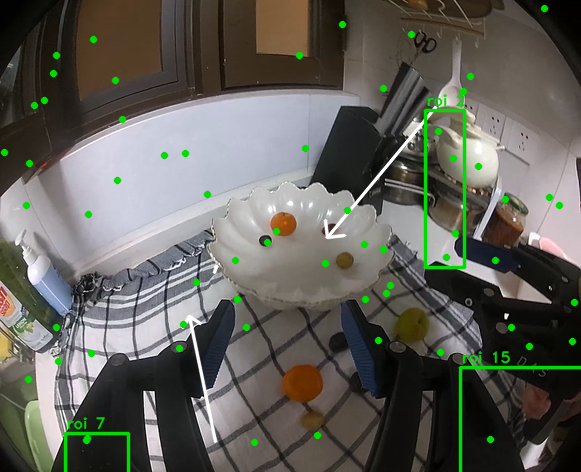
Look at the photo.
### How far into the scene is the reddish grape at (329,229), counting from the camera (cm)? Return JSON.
{"result_cm": 41.0}

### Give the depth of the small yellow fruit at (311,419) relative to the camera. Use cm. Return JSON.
{"result_cm": 18.0}

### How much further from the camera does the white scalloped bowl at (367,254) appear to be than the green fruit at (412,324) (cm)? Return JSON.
{"result_cm": 10.9}

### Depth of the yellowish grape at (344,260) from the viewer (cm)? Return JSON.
{"result_cm": 34.2}

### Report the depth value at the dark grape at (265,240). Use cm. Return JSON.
{"result_cm": 38.8}

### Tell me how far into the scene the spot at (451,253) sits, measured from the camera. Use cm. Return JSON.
{"result_cm": 38.9}

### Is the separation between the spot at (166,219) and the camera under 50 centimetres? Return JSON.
{"result": true}

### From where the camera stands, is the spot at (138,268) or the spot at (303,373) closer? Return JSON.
{"result": "spot at (303,373)"}

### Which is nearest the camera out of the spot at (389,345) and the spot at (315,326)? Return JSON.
{"result": "spot at (389,345)"}

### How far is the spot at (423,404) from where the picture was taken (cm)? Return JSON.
{"result_cm": 18.7}

